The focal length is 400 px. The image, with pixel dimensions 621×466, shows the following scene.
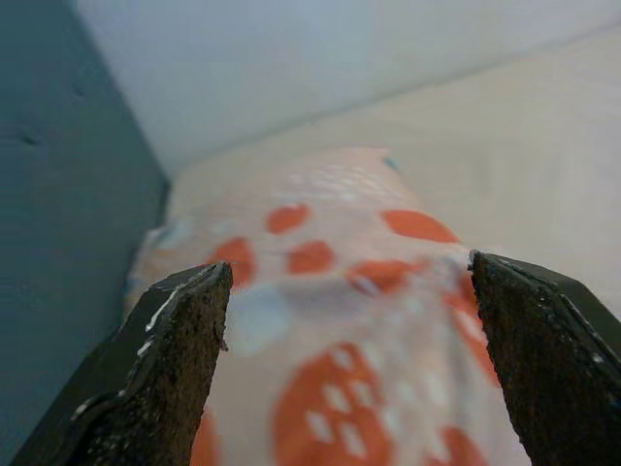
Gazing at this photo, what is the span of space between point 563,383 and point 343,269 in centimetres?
20.8

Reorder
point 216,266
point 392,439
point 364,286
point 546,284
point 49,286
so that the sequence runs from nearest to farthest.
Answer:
point 546,284, point 216,266, point 392,439, point 364,286, point 49,286

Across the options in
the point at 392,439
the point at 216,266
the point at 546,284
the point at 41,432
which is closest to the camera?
the point at 41,432

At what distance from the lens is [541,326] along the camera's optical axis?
75 millimetres

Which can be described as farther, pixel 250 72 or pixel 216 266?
pixel 250 72

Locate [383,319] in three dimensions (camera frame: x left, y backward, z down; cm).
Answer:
(-4.1, -23.4, 5.1)

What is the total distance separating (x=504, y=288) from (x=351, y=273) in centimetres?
17.9

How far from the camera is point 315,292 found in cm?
26.6

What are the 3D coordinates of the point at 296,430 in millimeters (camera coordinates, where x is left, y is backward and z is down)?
(9, -215, 107)

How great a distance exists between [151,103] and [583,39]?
100.1 cm

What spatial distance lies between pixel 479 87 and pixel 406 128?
0.221 meters

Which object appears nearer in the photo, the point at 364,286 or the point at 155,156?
the point at 364,286

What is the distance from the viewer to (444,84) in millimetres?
914

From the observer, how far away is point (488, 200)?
0.550m

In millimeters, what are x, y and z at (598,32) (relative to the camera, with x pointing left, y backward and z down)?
(-689, -967, -482)

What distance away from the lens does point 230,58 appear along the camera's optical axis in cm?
80.5

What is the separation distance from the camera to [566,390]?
0.068 m

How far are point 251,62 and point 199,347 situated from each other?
82.7 cm

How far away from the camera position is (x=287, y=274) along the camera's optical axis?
0.965ft

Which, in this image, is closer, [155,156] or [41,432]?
[41,432]

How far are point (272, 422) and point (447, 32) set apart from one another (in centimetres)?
91.2

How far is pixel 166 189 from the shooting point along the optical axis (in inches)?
32.86

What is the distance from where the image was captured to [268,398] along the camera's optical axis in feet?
0.761
